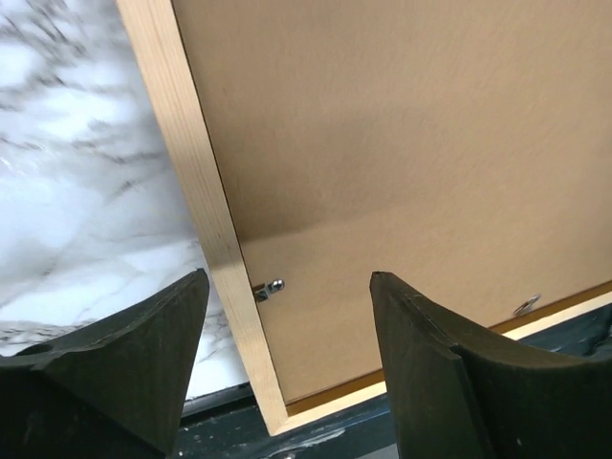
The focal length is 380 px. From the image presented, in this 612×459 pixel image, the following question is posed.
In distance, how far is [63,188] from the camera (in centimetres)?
14.1

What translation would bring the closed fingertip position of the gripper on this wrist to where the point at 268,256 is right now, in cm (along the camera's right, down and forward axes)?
(-1.3, -0.8, 3.0)

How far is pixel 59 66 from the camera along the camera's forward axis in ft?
0.398

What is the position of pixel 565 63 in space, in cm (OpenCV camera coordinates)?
(12.7, -8.4, 18.3)

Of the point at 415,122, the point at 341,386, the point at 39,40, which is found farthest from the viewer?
the point at 341,386

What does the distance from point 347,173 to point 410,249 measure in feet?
0.208

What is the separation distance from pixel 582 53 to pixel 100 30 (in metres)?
0.214

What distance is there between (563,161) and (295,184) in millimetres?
163

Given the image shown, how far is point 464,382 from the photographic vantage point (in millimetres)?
68

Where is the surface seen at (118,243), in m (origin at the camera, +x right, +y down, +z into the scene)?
(-0.082, 0.004, 0.160)

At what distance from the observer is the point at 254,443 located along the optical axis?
0.278 m

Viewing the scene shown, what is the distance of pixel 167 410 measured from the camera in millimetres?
102

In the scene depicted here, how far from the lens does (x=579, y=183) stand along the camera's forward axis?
0.228 metres

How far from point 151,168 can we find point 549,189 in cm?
21.9

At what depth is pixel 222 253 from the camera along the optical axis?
0.160 metres

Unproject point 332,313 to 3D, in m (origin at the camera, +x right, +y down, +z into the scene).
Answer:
(0.013, 0.045, 0.212)

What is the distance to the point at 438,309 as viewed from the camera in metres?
0.102

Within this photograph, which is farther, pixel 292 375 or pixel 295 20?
pixel 292 375

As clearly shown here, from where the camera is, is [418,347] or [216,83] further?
[216,83]

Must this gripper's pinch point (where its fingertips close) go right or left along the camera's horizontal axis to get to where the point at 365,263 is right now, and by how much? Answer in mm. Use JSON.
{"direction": "right", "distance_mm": 37}

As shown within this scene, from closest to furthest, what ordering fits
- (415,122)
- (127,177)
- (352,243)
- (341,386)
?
(127,177) < (415,122) < (352,243) < (341,386)

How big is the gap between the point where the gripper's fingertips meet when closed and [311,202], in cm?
4.2

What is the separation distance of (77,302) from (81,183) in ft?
0.197

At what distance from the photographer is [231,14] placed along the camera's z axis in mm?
127

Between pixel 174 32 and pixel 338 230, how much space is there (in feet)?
0.358

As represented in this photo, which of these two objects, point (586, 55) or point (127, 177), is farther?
point (586, 55)

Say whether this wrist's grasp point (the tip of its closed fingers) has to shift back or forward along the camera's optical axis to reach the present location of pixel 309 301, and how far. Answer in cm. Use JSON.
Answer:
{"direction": "forward", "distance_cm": 5.2}
